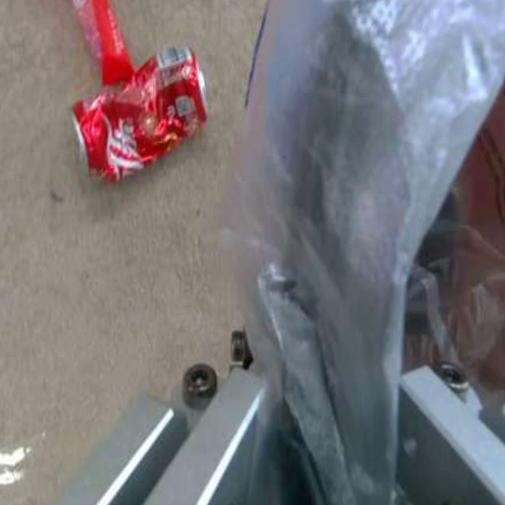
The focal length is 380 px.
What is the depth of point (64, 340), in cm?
36.7
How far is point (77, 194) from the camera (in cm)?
37.7
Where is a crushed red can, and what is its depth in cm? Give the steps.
Pixel: (127, 127)
Edge pixels: (82, 152), (203, 79)
Apparent span = √((203 - 82)² + (152 - 79)²) = 141 px
Actual span ≈ 12.8 cm
Distance = focal length × actual span / apparent span = 380 × 12.8 / 141 = 34.5 cm
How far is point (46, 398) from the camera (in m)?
0.359
